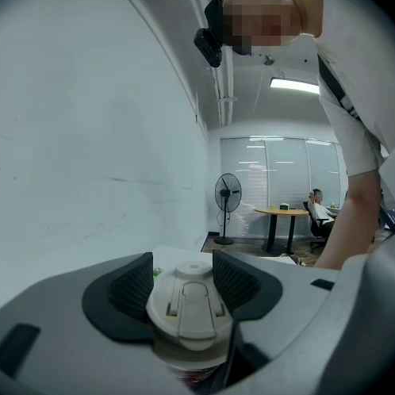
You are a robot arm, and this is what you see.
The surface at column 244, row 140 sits 8 feet from the camera.
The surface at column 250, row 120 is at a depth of 8 feet.
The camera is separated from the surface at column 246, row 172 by 9 feet.
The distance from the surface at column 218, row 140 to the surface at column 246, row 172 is 3 feet.
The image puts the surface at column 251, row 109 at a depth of 8 feet.
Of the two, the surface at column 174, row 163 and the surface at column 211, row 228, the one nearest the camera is the surface at column 174, row 163.
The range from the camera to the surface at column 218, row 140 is 9 feet.
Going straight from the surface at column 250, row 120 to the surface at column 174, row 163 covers 9 feet.
